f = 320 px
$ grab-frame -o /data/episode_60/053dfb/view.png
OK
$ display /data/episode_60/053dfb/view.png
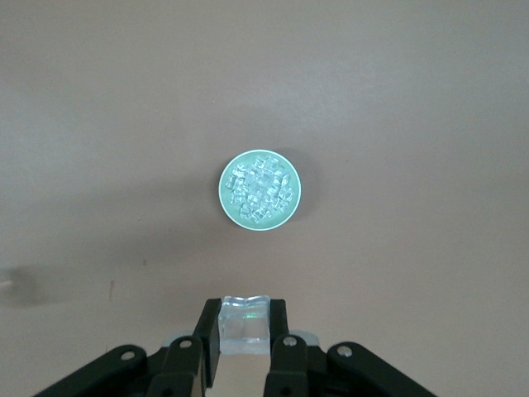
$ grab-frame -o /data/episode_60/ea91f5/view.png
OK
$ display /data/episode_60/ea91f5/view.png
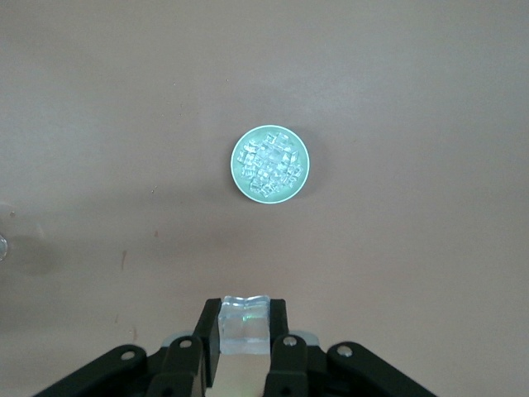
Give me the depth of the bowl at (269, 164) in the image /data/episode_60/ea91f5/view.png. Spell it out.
Fifty-seven centimetres.

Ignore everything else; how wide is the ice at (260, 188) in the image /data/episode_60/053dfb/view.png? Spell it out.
Eleven centimetres.

